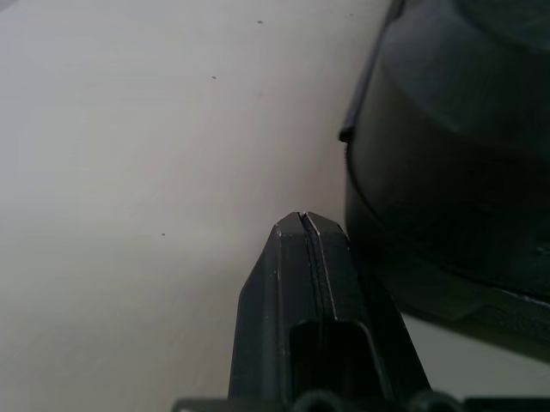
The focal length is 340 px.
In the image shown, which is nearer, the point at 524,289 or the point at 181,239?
the point at 524,289

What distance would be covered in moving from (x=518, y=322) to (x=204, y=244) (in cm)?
8.0

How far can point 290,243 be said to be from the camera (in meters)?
0.070

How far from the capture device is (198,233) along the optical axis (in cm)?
10.5

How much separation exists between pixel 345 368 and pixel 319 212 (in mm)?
47

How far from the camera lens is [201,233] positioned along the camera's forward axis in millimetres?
105

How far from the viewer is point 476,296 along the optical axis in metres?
0.064

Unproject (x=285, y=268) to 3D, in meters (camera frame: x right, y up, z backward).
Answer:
(0.002, -0.011, -0.064)

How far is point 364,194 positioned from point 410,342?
0.031m

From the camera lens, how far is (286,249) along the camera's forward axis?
68 millimetres

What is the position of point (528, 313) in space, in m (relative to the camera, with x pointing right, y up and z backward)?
(0.048, -0.020, -0.063)

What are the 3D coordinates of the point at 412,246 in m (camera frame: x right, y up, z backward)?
(0.028, -0.008, -0.068)

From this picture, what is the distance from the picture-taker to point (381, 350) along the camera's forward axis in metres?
0.057

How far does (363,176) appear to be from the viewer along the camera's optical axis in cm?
7.5

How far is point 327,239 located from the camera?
7.1cm

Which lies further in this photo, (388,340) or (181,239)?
(181,239)

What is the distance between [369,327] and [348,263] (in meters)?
0.013

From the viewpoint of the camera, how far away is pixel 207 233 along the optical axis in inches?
4.13
